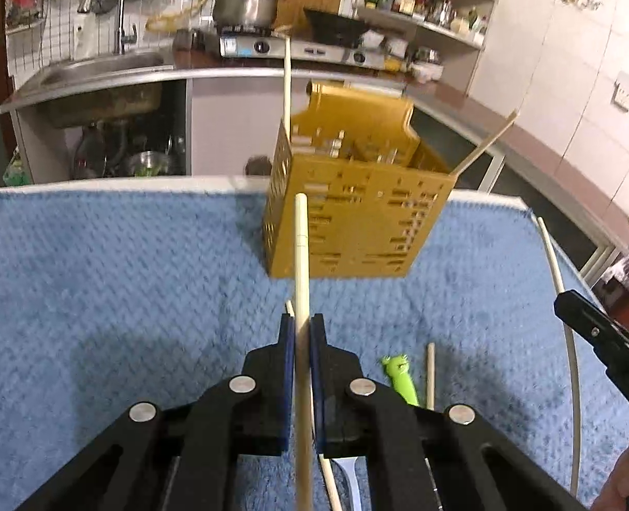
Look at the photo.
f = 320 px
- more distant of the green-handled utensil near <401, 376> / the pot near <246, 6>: pot
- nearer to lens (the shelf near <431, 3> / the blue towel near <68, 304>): blue towel
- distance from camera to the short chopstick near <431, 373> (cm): 25.7
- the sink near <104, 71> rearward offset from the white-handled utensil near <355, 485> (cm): 55.5
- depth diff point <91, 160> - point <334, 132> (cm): 81.4
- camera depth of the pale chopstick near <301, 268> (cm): 13.5
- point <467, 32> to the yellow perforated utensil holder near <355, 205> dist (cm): 165.7
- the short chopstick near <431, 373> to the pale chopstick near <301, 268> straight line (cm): 19.2
